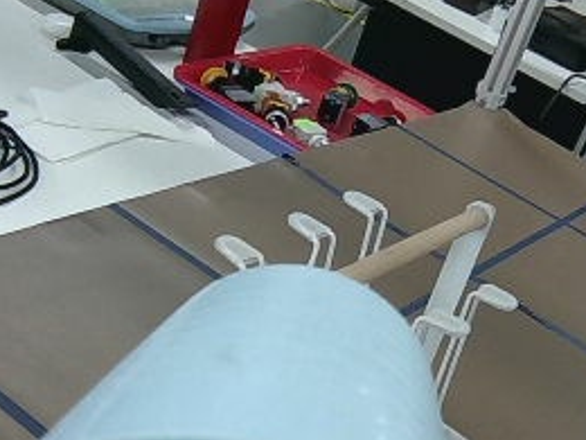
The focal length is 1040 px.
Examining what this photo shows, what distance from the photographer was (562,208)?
120.6 centimetres

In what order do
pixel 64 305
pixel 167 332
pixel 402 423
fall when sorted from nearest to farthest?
pixel 402 423, pixel 167 332, pixel 64 305

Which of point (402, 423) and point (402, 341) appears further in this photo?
point (402, 341)

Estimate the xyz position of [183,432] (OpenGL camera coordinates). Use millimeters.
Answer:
(-14, -28, -141)

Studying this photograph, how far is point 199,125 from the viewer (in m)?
1.274

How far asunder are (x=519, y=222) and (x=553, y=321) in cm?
20.2

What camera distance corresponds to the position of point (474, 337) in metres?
0.885

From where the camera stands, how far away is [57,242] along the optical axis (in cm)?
82.6

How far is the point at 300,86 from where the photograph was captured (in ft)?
4.825

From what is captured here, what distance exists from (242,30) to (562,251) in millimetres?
662

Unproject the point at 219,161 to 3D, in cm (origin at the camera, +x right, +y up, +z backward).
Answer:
(-8.3, 6.7, -121.2)

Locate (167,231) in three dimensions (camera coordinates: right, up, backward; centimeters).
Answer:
(-10.4, -1.0, -88.9)

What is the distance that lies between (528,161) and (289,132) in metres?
0.305

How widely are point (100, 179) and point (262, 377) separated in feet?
3.129

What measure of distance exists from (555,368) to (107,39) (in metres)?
0.730

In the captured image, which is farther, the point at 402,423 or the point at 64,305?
the point at 64,305

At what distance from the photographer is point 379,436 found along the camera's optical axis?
0.155 meters

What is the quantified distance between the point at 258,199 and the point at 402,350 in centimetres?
79.3

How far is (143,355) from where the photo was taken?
0.176 metres

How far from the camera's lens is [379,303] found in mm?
212

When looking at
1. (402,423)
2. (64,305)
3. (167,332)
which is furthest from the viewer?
(64,305)

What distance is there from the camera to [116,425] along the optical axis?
148 mm
